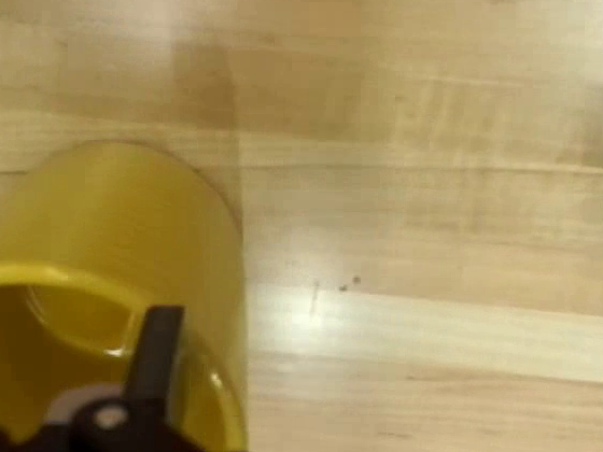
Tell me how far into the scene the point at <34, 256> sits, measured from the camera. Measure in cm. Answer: Somewhere near 16.4 centimetres.
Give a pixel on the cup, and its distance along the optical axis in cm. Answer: <145, 198>, 21.1 centimetres
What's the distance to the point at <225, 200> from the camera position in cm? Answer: The depth is 26.2 centimetres.
